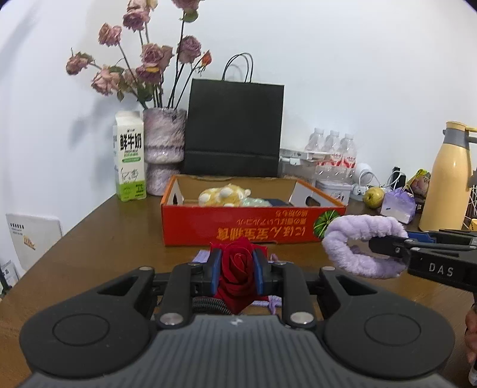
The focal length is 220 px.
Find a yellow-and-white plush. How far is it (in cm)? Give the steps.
Position in the image: (229, 195)
Opposite edges: (199, 195), (249, 195)
Apparent span = 249 − 199 = 50 px
Actual span ≈ 10.2 cm
Distance = focal length × actual span / apparent span = 220 × 10.2 / 50 = 44.9 cm
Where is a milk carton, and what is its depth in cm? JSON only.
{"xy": [128, 131], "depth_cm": 49.4}
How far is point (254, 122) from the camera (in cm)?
56.9
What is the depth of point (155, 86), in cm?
48.6
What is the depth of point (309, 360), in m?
0.041
